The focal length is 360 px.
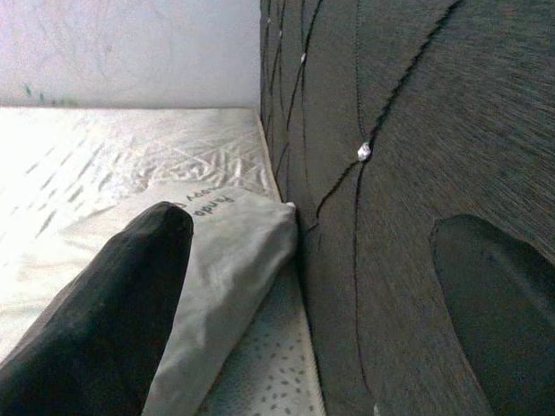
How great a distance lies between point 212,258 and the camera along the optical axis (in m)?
0.494

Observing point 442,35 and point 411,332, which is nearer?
point 442,35

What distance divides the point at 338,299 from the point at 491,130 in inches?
11.20

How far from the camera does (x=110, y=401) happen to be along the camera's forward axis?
0.061m

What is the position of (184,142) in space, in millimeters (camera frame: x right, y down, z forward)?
(-289, -205, 1137)

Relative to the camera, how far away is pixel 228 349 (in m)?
0.473

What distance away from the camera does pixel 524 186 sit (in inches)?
5.24

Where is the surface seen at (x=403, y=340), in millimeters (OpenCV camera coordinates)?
(83, 87, 239)

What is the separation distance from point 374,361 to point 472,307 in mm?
239

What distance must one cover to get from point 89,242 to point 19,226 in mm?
415

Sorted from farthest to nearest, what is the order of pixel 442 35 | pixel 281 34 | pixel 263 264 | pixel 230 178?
pixel 230 178
pixel 281 34
pixel 263 264
pixel 442 35

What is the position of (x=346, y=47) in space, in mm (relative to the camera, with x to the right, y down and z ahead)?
(66, -154, 349)

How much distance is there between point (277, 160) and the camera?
0.911m

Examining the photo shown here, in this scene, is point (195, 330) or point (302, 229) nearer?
point (195, 330)

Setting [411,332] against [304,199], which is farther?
[304,199]

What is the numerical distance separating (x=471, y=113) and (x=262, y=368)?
1.495 feet

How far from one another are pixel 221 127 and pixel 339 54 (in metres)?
0.913

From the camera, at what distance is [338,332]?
0.408 metres

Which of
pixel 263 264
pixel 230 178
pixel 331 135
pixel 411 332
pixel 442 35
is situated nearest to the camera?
pixel 442 35

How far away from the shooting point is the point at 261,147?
111.5 centimetres

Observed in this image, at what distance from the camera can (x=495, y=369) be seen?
0.074m

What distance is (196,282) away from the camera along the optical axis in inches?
18.07

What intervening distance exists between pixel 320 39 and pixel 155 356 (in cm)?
45.2
